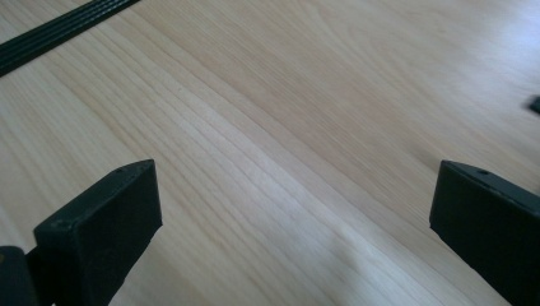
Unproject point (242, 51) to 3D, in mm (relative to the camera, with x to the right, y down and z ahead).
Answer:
(-19, -73, 199)

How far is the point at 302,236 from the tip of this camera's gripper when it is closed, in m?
0.048

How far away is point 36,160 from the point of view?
15.8 centimetres

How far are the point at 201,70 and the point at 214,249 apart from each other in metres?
0.118

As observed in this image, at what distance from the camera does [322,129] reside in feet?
0.562

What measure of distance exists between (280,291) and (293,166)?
65 millimetres

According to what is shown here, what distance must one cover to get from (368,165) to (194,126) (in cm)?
10.7

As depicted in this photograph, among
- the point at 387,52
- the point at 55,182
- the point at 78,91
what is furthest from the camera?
the point at 387,52

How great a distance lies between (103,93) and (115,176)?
13.2 cm

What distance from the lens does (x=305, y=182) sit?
15.5 cm

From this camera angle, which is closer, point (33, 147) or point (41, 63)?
point (33, 147)

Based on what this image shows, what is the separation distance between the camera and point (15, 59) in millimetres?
185

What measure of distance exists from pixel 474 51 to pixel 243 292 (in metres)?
0.231

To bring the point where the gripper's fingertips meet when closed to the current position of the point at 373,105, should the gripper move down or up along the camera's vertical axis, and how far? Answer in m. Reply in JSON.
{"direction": "up", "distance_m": 0.038}

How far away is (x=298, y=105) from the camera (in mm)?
179

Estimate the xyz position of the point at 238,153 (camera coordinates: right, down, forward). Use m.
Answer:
(-0.018, 0.001, 0.162)

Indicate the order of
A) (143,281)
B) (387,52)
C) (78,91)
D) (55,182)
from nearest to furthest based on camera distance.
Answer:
(143,281) < (55,182) < (78,91) < (387,52)

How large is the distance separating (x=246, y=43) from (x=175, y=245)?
0.474ft

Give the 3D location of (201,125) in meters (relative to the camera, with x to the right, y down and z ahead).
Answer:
(-0.042, -0.017, 0.170)

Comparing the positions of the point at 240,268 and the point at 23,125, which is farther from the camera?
the point at 23,125

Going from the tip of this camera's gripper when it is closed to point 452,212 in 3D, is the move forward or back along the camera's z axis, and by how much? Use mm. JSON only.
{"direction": "back", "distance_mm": 32}

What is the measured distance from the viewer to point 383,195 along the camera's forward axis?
6.04 inches

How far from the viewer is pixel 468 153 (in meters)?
0.166

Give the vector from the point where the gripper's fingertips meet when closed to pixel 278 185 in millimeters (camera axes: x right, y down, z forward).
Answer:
(-4, 12, 42)

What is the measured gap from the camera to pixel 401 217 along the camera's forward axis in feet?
0.486

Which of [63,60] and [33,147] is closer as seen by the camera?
[33,147]

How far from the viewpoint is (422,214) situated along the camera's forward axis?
0.489 feet
